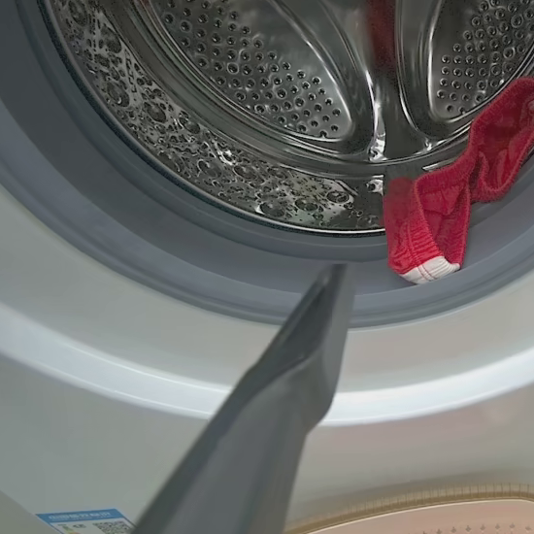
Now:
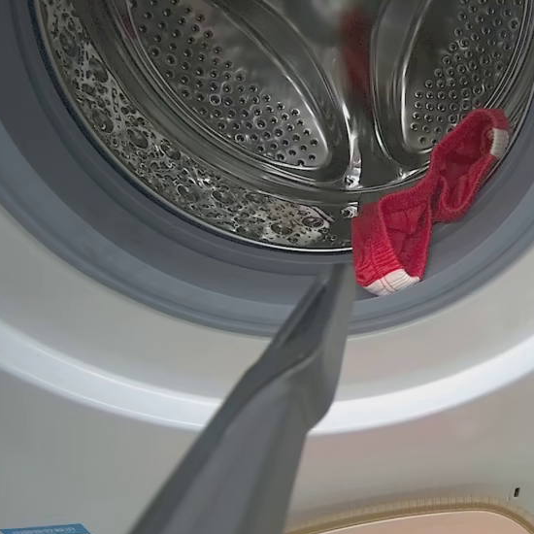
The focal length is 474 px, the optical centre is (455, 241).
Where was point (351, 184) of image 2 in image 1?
[376, 156]
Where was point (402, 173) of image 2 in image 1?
[428, 144]
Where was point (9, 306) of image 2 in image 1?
[29, 299]
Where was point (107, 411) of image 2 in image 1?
[137, 403]
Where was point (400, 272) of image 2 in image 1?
[440, 259]
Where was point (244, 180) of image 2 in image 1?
[265, 153]
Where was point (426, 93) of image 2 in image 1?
[454, 58]
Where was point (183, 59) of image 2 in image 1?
[198, 26]
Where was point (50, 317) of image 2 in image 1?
[72, 309]
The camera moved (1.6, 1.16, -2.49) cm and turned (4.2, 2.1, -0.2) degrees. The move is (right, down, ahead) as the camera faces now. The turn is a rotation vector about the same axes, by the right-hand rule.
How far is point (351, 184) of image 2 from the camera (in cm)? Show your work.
Match in image 1: (376, 156)
Lens distortion: small
Corrected for the turn = (376, 156) rotated by (-4.2, -2.1, 0.2) degrees = (359, 191)
Parallax in x = 359 - 351 = 8 px, too small to triangulate
Depth ≈ 66.4 cm
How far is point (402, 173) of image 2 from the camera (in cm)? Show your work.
Match in image 1: (428, 144)
Lens distortion: small
Corrected for the turn = (428, 144) rotated by (-4.2, -2.1, 0.2) degrees = (411, 179)
Parallax in x = 411 - 402 = 9 px, too small to triangulate
Depth ≈ 66.3 cm
